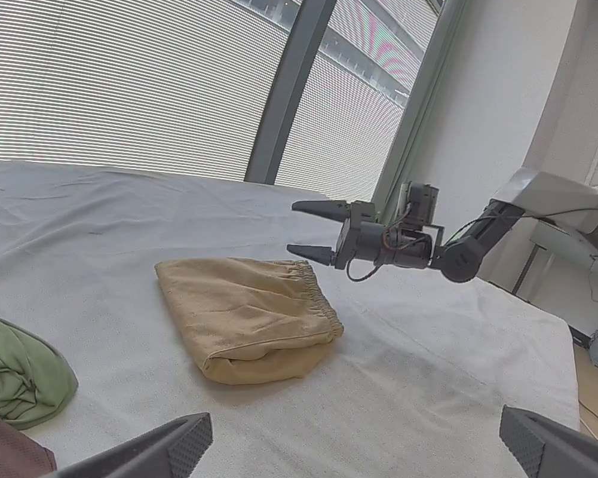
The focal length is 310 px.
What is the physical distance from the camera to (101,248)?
0.501 meters

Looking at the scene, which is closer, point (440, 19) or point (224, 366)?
point (224, 366)

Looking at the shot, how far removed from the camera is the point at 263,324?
14.49 inches

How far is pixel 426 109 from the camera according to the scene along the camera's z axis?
194.2 cm

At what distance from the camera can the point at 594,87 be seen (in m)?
1.665

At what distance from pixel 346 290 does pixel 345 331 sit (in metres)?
0.158

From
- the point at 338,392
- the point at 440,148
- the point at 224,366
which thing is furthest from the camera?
the point at 440,148

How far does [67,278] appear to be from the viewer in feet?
1.306

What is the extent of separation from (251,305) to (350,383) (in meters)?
0.166

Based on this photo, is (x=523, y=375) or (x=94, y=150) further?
(x=94, y=150)

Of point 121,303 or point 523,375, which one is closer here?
point 121,303

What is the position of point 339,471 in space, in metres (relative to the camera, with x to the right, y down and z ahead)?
(0.032, 0.225, 0.250)

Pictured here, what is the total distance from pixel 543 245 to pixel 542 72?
1.248 meters

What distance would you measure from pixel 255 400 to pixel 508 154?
6.885ft

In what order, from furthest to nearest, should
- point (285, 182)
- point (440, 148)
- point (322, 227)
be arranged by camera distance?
1. point (440, 148)
2. point (285, 182)
3. point (322, 227)

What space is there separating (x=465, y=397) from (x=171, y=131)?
1370 millimetres

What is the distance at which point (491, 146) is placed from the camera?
1758 millimetres

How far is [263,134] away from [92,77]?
2.736 feet

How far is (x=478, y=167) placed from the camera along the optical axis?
182.1cm

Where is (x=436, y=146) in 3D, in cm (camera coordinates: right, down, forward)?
(94.3, -66.8, 198.7)

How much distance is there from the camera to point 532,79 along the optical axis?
1.543 meters

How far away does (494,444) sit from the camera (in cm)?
30.5

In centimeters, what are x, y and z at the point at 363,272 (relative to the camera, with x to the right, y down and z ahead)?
(16.0, 8.2, 75.5)
